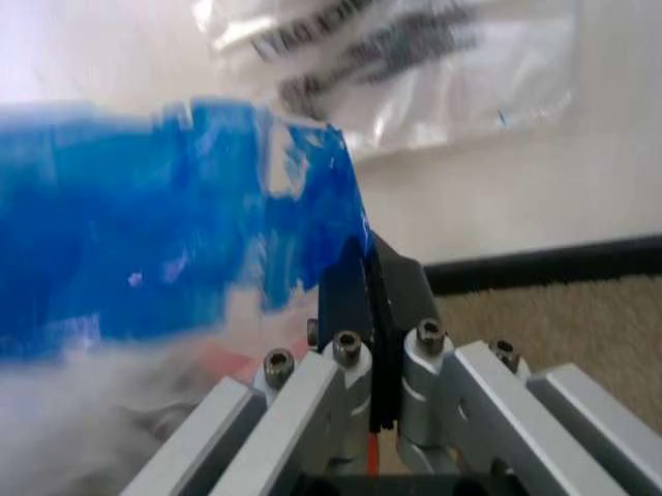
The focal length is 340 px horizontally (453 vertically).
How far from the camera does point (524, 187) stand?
0.370m

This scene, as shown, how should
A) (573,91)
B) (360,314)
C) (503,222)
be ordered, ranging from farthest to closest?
(503,222) → (573,91) → (360,314)

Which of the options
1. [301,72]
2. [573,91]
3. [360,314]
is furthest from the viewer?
[301,72]

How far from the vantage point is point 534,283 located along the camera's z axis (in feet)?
1.468

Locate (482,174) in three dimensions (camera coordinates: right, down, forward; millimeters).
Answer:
(173, -62, 373)

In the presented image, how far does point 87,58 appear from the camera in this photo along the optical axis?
0.414m

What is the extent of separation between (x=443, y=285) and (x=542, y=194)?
166 millimetres

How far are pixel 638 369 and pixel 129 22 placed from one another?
2.052 feet

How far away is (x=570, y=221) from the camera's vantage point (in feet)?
1.248

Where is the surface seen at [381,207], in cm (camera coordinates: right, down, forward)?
(7.0, -4.1, 44.0)

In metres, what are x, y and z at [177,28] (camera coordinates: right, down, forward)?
(-0.162, -0.178, 0.360)

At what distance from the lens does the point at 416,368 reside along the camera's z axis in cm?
8.8

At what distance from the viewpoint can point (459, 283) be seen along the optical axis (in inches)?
19.01

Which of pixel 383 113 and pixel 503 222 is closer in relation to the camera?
pixel 383 113

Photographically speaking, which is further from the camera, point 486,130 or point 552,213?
point 552,213

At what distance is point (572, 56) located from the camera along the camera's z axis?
0.253 m

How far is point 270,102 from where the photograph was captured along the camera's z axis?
349 mm

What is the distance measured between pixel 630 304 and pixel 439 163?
0.259 metres

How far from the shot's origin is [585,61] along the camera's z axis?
0.286 meters

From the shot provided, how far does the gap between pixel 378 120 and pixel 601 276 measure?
0.321 meters

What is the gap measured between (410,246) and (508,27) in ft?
0.804

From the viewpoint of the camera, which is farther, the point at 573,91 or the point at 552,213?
the point at 552,213

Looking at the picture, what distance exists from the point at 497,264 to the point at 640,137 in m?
0.177
